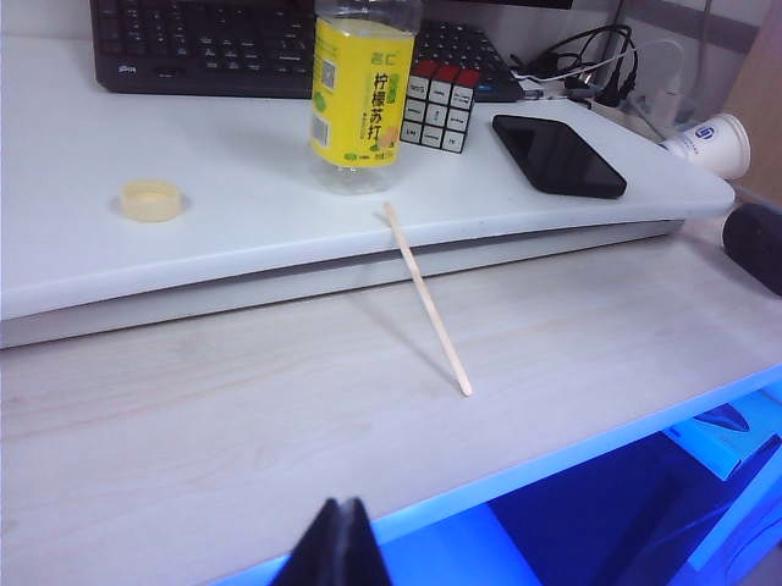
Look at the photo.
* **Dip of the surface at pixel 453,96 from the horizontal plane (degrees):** 89
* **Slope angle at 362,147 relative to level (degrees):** 90
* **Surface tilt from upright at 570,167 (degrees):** 89
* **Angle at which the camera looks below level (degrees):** 37
